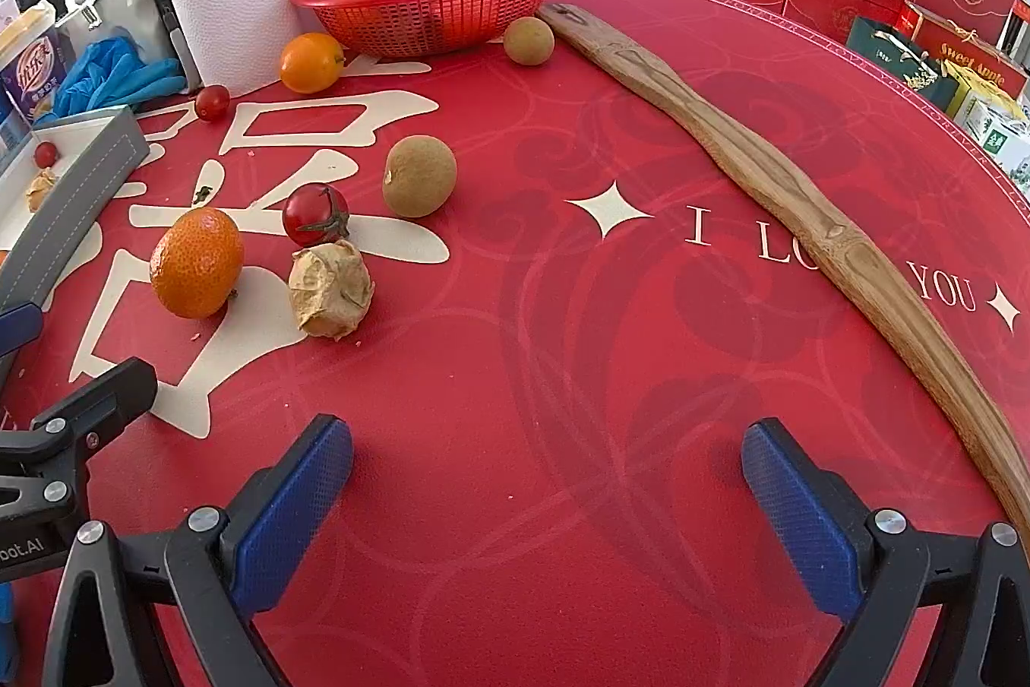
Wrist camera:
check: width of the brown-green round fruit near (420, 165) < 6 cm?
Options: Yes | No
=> Yes
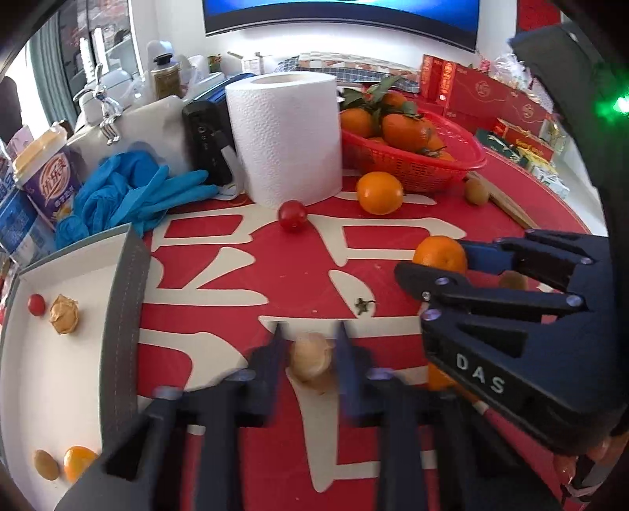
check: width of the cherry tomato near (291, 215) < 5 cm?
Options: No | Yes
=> Yes
